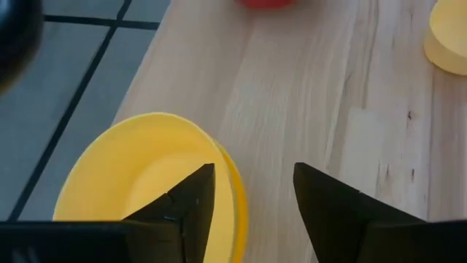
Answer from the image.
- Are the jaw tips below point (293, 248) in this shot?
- No
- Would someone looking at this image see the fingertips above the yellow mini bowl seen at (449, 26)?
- No
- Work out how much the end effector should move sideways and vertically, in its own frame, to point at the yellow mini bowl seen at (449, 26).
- Right 28.7 cm and up 8.4 cm
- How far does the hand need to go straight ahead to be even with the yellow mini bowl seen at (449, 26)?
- 26.1 cm
